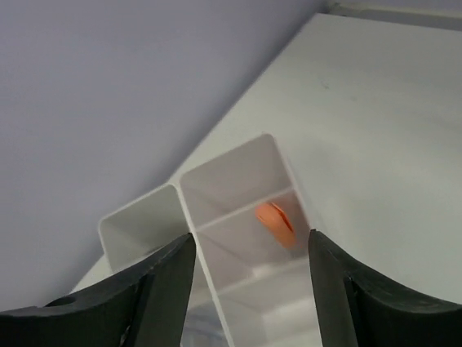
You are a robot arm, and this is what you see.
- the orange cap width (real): 1.7 cm.
